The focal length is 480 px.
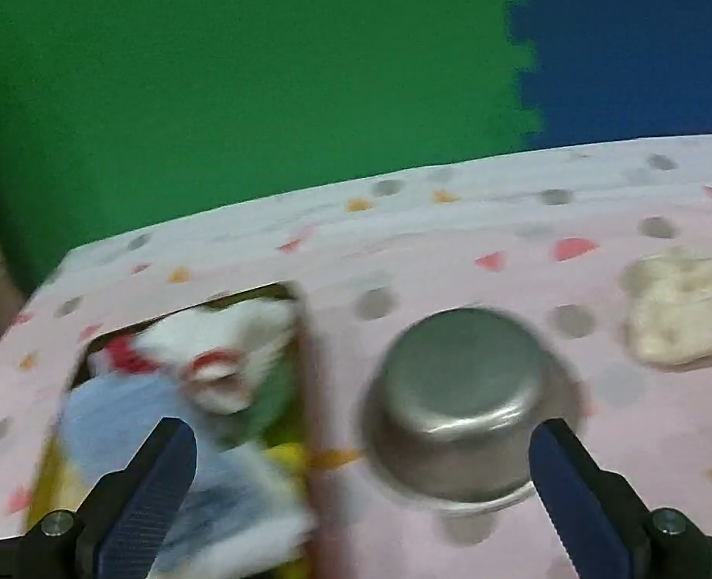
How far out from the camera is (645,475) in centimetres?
19.6

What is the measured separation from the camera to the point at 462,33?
430mm

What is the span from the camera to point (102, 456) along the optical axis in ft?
0.549

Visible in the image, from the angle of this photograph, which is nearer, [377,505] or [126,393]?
[126,393]

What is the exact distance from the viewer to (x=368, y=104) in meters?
0.482

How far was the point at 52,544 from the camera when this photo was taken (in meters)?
0.061

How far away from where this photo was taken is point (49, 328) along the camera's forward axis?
17.79 inches

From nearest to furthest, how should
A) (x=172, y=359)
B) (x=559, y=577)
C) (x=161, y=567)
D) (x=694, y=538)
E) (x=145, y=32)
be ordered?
(x=694, y=538) → (x=161, y=567) → (x=559, y=577) → (x=172, y=359) → (x=145, y=32)

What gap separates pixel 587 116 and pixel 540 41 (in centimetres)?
10.1

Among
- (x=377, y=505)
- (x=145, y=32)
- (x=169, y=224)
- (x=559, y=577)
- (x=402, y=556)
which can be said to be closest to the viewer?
(x=559, y=577)

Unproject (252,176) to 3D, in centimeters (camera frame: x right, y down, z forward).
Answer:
(-12.1, -13.3, 53.9)

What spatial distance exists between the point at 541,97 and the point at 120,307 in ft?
1.623

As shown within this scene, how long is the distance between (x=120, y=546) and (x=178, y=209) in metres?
0.557

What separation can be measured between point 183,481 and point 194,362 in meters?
0.134

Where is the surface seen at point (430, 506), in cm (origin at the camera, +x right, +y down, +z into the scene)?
(3.7, 10.9, 22.0)

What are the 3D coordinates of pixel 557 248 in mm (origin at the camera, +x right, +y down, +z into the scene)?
(159, -33, 352)

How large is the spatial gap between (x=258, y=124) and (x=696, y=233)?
1.481 feet

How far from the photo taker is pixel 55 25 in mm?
433

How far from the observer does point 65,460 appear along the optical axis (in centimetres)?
24.7

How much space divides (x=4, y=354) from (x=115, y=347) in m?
0.284

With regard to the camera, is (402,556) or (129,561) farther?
(402,556)

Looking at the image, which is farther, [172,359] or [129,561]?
[172,359]

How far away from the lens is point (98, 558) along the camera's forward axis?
0.062 m
